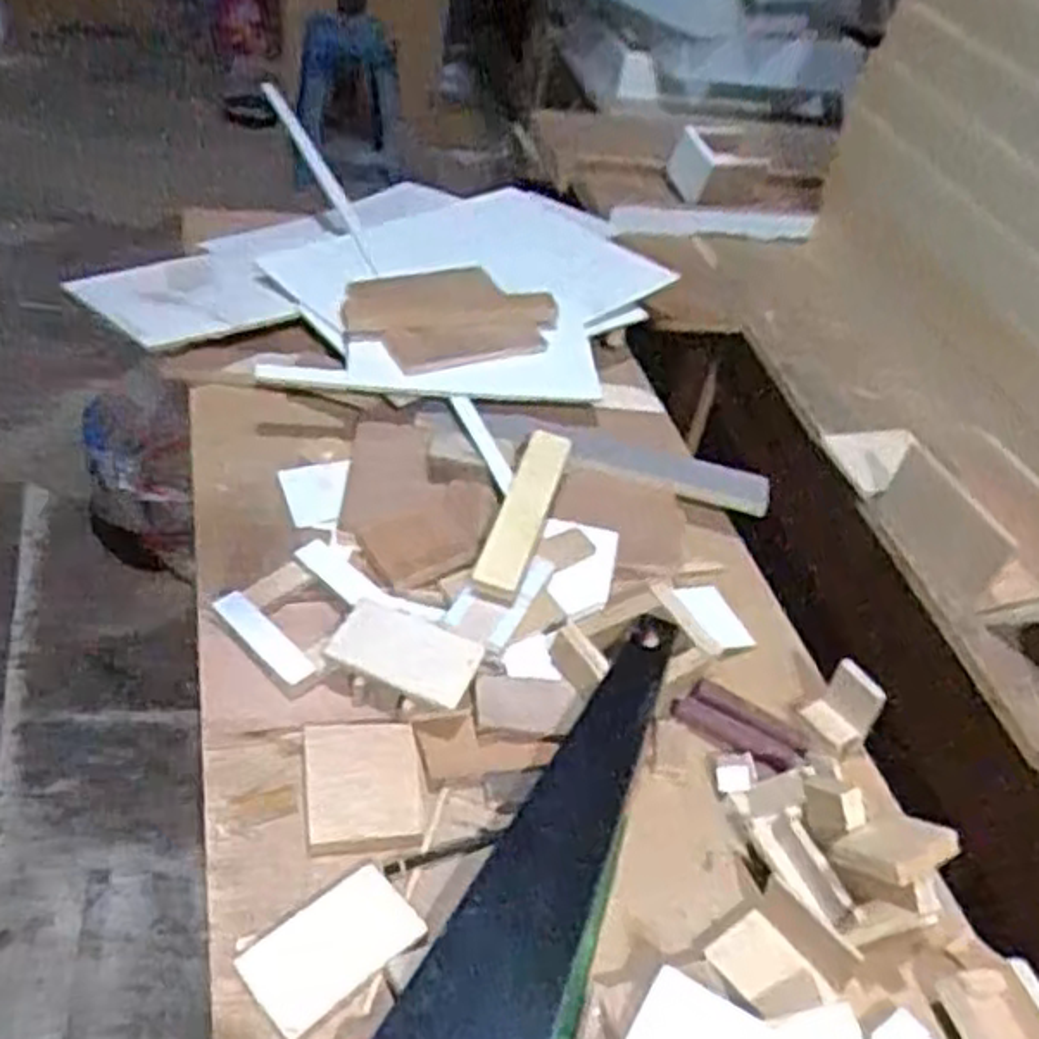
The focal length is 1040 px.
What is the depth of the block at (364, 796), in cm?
75.4
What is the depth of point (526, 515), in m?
0.927
